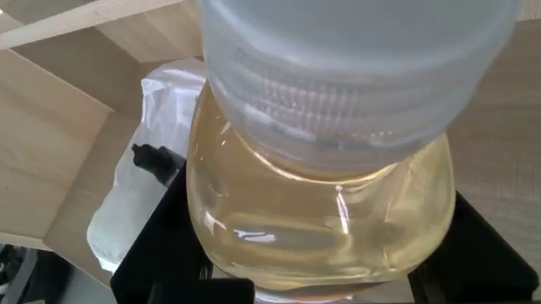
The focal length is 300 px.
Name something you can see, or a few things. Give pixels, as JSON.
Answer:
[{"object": "bottle", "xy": [320, 224]}]

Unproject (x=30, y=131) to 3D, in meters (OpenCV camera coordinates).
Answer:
(-0.477, -0.041, 0.597)

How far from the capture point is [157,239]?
3.24 inches

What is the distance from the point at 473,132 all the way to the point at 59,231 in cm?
73.1

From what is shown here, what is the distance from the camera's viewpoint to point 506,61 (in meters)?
0.354

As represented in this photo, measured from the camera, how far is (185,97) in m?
0.494

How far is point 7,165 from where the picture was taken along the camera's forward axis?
0.577 metres

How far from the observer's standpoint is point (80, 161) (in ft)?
2.235

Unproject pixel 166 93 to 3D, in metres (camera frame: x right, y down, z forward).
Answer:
(-0.167, -0.095, 0.489)

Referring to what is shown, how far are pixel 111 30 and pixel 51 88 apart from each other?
0.172 meters

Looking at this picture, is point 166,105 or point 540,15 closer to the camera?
point 540,15

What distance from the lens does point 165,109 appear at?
51.1 cm

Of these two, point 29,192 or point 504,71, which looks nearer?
point 504,71

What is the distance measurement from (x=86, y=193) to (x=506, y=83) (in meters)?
0.729

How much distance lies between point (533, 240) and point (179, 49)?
24.97 inches

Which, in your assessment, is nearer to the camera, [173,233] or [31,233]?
[173,233]

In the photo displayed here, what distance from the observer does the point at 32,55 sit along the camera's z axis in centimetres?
56.8

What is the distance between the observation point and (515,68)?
345mm
